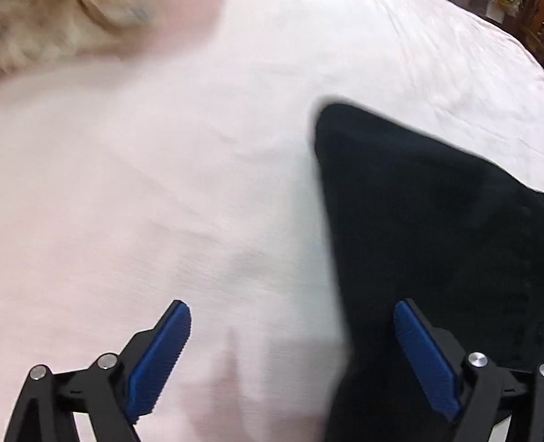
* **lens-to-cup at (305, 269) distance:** Can't see any cup
* **the folded black pants at (439, 224) depth:** 14.8 cm
* **depth to the pink bed at (159, 206):** 17.3 cm
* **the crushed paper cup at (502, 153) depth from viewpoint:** No crushed paper cup in this image
